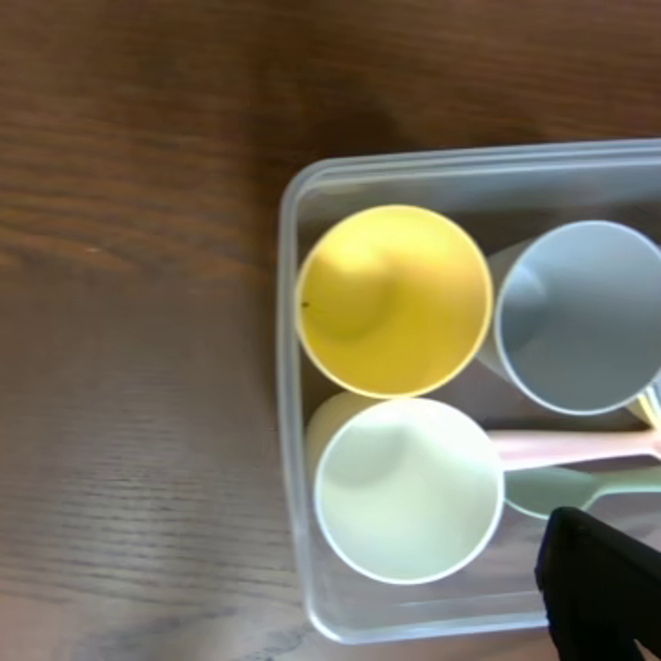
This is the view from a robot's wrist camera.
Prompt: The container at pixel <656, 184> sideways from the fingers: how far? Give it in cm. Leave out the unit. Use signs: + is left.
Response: -18.9

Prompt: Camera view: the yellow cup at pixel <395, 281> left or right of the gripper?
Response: right

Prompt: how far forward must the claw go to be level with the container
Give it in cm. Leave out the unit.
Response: 20.3

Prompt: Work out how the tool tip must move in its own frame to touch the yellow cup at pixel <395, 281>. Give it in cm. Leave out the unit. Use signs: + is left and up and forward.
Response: -7.7, -3.8, +21.1

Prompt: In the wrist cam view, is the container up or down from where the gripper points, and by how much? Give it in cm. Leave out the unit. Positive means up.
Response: +1.3

